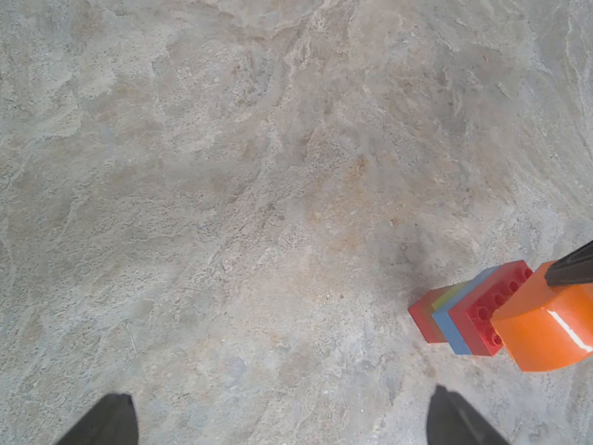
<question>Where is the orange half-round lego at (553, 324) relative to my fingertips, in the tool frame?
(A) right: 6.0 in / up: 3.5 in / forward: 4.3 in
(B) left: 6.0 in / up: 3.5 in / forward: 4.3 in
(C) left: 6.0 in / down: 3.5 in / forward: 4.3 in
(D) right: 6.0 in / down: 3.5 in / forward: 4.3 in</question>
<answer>D</answer>
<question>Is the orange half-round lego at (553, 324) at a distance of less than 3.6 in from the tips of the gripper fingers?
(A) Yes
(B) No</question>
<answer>B</answer>
